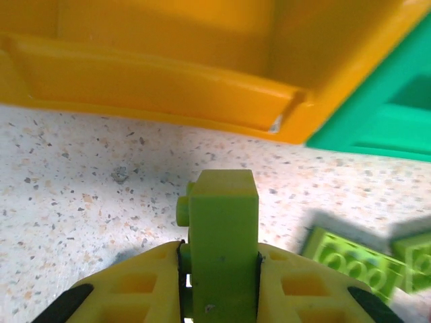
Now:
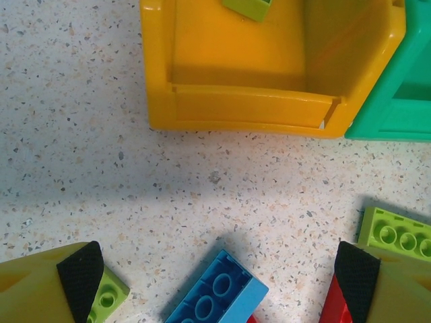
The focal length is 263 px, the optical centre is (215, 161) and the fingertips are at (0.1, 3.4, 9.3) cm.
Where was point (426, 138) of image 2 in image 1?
[412, 158]
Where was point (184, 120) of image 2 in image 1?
[47, 100]
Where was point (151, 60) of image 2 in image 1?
out of view
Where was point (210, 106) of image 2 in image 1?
[87, 81]
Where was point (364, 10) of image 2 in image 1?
out of view
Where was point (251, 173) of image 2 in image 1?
[173, 173]
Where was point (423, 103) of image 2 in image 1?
[424, 113]
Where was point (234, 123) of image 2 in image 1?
[137, 111]
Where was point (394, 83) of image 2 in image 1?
[388, 85]
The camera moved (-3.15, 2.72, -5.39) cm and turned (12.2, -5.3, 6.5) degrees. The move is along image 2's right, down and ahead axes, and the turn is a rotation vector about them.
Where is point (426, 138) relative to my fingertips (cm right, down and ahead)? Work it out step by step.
Same point in image 1: (412, 158)
Lens distortion: small
Corrected for the turn = (412, 158) rotated by (-12.2, 5.3, -6.5) degrees = (457, 191)
Disparity in y = 191 - 138 = 53 px
Pixels from centre = 191 - 161 = 30 px
Depth = (focal length * move down - pixels from centre * move ahead) / disparity = (263 * 2.72 - 30 * (-5.39)) / 53 = (715.36 - (-161.7)) / 53 = 877.06 / 53 = 16.5 cm
Right of the camera ≈ 13.4 cm
Down from the camera ≈ -1.4 cm
From the fingertips = (right, down, depth) - fingertips = (13.4, -1.4, 16.5) - (0.1, 3.4, 9.3) = (13.3, -4.8, 7.2) cm
Between the fingers? no
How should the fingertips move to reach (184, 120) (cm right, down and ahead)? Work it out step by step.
Same point in image 1: (47, 100)
Lens distortion: small
Corrected for the turn = (47, 100) rotated by (-12.2, 5.3, -6.5) degrees = (80, 175)
Disparity in x = 80 - 184 = -104 px
Pixels from centre = 80 - 215 = -135 px
Depth = (focal length * move right - pixels from centre * move ahead) / disparity = (263 * (-3.15) - (-135) * (-5.39)) / (-104) = (-828.45 - 727.65) / (-104) = -1556.1 / (-104) = 15.0 cm
Right of the camera = (x - centre x) * depth / focal length = (184 - 215) * 15.0 / 263 = -1.8 cm
Down from the camera = (y - centre y) * depth / focal length = (120 - 161) * 15.0 / 263 = -2.3 cm
From the fingertips = (right, down, depth) - fingertips = (-1.8, -2.3, 15.0) - (0.1, 3.4, 9.3) = (-1.9, -5.7, 5.7) cm
Between the fingers? no
